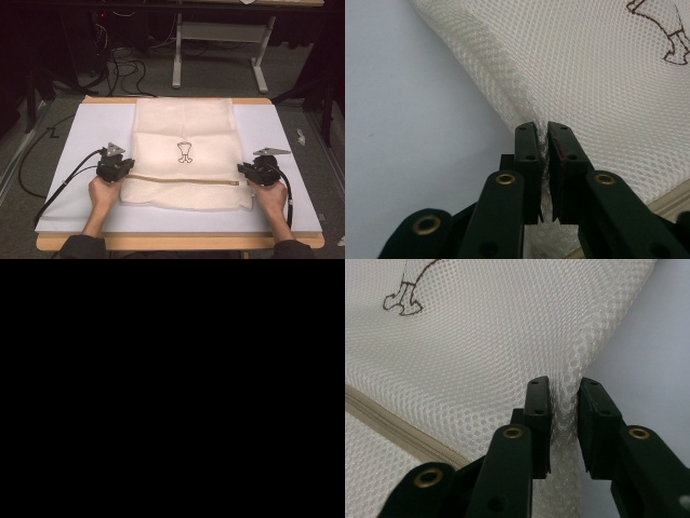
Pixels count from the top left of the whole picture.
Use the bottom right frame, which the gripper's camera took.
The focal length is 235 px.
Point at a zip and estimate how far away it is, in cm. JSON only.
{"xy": [378, 416], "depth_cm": 14.0}
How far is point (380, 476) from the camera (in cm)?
11.5
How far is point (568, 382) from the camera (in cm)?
9.5
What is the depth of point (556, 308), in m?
0.156
